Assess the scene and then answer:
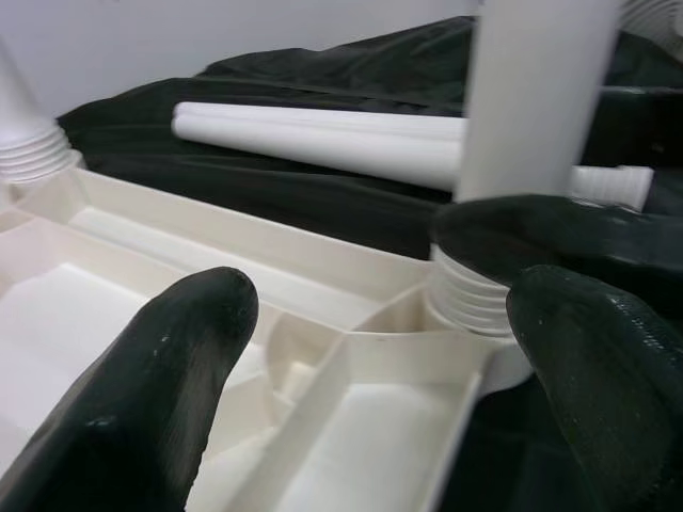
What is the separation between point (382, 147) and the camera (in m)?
0.329

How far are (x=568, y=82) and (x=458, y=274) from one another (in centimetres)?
7.9

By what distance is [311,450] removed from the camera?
181mm

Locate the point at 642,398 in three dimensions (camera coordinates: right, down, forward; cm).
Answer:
(4.2, 2.0, 6.1)

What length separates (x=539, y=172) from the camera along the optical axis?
0.126 m

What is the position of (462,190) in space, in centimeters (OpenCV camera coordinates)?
(3.9, -2.2, 14.7)

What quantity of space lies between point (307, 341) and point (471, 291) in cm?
8.6

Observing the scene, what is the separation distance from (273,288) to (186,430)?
20.1cm

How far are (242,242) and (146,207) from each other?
0.086 meters

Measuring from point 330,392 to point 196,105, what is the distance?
0.364 meters

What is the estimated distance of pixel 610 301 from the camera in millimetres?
72

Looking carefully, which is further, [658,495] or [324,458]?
[324,458]

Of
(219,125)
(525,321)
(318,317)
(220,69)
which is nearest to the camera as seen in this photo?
(525,321)

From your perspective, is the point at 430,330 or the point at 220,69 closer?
the point at 430,330

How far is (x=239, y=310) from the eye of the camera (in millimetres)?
92

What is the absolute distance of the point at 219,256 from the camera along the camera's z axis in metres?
0.293

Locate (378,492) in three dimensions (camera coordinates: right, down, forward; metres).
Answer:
(0.012, 0.091, 0.164)

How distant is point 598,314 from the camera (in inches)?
2.83

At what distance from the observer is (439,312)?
0.617 feet

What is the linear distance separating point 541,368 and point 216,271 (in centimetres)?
7.3

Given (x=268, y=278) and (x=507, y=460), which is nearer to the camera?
(x=507, y=460)

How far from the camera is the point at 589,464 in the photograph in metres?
0.074

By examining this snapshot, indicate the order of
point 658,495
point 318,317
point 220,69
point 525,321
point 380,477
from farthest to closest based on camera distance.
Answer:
point 220,69 > point 318,317 > point 380,477 > point 525,321 > point 658,495
